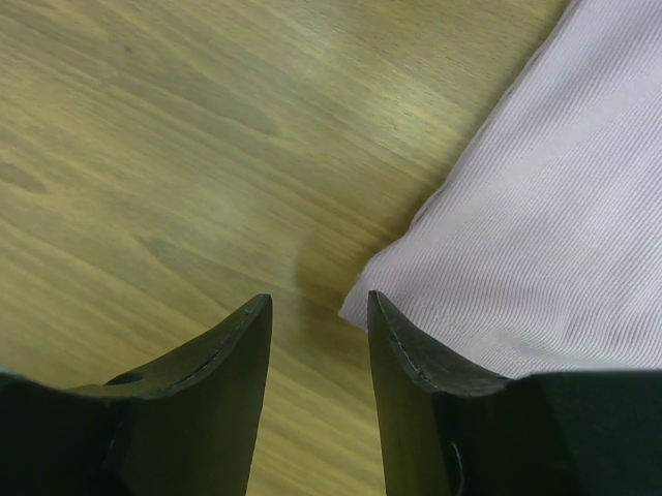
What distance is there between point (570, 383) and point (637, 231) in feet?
0.52

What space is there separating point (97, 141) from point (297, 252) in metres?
0.10

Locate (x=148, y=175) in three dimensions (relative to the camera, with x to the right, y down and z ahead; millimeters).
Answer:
(-82, -34, 180)

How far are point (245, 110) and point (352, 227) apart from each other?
0.07 m

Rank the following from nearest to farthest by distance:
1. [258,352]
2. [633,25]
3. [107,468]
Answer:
1. [107,468]
2. [258,352]
3. [633,25]

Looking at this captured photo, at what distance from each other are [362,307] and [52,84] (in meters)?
0.17

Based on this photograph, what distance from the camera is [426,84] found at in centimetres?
15.7

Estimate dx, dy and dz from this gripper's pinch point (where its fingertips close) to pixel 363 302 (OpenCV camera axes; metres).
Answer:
(0.018, 0.002, 0.017)

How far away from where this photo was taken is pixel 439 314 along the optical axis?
17.0cm

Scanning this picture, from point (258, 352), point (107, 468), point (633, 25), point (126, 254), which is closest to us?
point (107, 468)

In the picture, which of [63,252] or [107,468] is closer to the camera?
[107,468]

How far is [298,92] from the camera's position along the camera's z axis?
0.538ft

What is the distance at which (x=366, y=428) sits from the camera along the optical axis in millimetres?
189

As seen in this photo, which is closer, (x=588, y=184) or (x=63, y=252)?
(x=588, y=184)

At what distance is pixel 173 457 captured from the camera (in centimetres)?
6.1

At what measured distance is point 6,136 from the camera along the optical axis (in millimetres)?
186

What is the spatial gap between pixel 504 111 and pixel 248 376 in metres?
0.13

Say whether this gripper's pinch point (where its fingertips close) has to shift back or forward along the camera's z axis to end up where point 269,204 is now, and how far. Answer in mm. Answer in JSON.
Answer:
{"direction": "forward", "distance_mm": 26}

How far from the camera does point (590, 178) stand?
0.15 metres

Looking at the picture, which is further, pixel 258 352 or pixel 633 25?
pixel 633 25

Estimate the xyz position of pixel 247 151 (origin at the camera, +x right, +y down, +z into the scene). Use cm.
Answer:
(-3.6, -4.2, 17.2)

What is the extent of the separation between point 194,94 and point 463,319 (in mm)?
147

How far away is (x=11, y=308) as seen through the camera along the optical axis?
0.670ft

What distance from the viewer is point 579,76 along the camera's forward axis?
148 mm

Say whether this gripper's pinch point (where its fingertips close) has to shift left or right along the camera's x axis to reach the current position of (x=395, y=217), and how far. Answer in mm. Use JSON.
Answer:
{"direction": "right", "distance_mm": 31}

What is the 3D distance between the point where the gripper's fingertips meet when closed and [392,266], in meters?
0.04

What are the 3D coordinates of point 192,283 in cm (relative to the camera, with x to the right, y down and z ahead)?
(-6.4, 1.5, 18.7)
